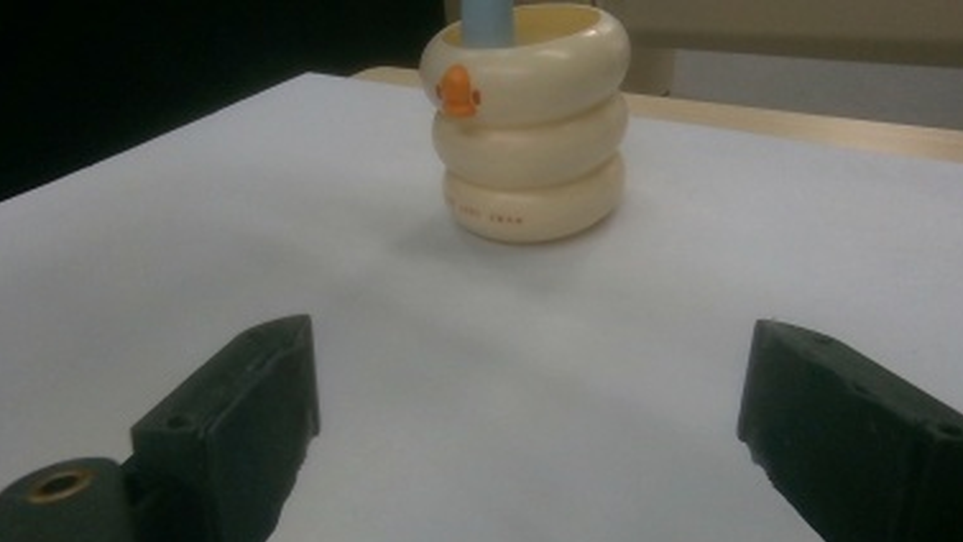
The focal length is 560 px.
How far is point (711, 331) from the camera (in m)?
0.24
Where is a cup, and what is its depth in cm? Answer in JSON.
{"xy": [527, 121], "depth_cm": 25.5}
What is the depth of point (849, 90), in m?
1.91
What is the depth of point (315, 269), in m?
0.31
